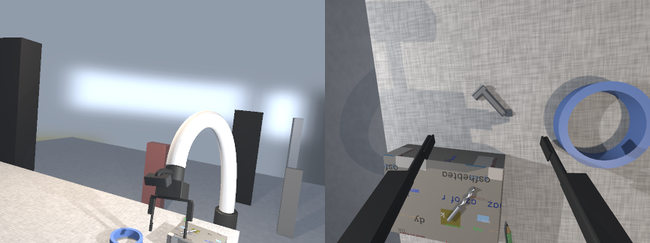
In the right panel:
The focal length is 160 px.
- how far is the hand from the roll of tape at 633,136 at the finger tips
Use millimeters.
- Approx. 167 mm
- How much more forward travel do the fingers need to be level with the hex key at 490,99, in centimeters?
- Approx. 6.9 cm
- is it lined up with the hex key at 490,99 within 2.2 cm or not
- Yes
